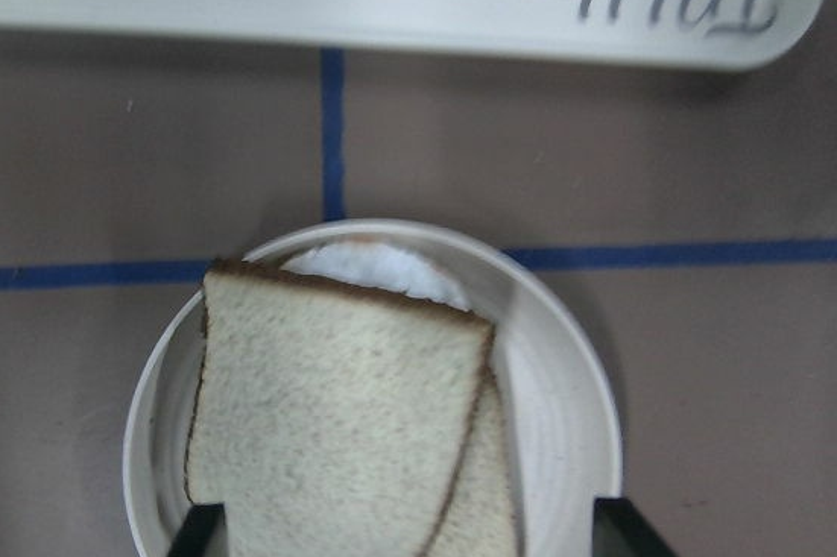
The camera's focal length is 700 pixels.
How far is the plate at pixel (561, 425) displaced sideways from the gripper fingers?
right by 3 in

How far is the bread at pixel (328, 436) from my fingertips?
4 in

